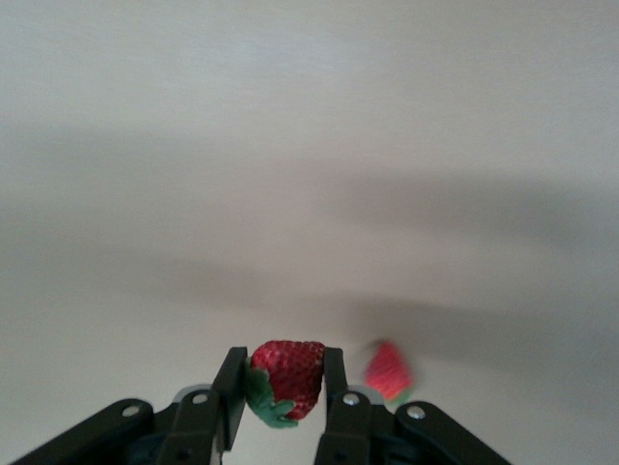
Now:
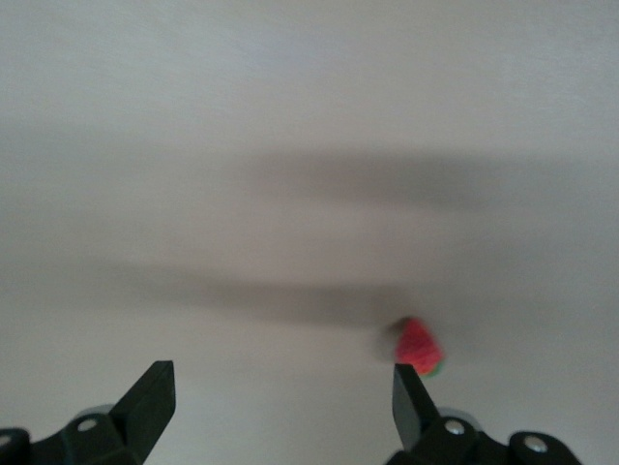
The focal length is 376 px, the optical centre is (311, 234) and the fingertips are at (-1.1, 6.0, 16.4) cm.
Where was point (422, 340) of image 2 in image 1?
[390, 364]
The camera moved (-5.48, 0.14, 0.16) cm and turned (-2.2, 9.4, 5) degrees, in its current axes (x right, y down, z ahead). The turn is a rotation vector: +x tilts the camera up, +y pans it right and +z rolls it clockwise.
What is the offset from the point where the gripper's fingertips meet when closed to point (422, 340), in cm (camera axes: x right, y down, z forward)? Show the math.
Same point in image 1: (390, 364)
Lens distortion: small
Without the rotation = (390, 364) rotated by (2.2, -9.4, -5) degrees = (337, 341)
Parallax in x = 337 - 422 = -85 px
Pixels from centre = 337 - 311 = 26 px
Depth = (focal length × move right - pixels from centre × move ahead) / parallax = (376 × (-5.48) - 26 × 0.16) / (-85) = (-2060.48 - 4.16) / (-85) = -2064.64 / (-85) = 24.3 cm
Right of the camera = (x - centre x) × depth / focal length = (422 - 311) × 24.3 / 376 = 7.2 cm
Down from the camera = (y - centre y) × depth / focal length = (340 - 234) × 24.3 / 376 = 6.9 cm
From the fingertips = (right, down, depth) - fingertips = (7.2, 6.9, 24.3) - (-1.1, 6.0, 16.4) = (8.3, 0.9, 7.9) cm
Between the fingers? no
